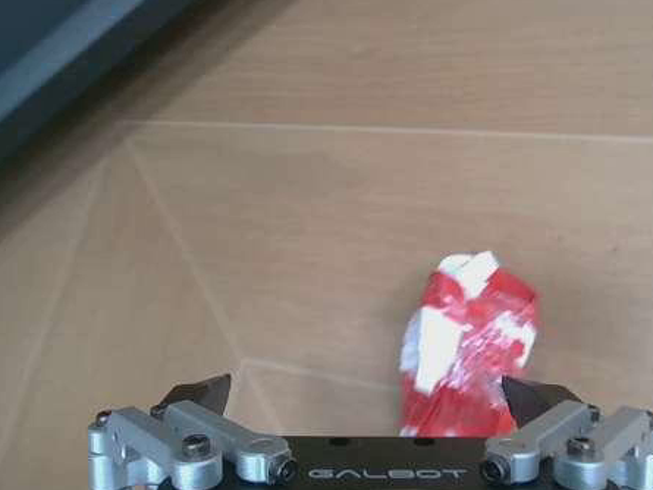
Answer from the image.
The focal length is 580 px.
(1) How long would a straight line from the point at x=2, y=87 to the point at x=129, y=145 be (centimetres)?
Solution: Approximately 8.7cm.
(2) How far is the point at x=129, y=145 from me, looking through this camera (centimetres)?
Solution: Approximately 39.7cm.
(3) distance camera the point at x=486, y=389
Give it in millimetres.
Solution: Approximately 244mm.
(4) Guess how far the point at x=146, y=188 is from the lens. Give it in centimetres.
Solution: Approximately 37.9cm.
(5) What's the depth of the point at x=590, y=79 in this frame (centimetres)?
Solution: Approximately 30.5cm.
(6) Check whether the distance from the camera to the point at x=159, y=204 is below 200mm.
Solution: No.
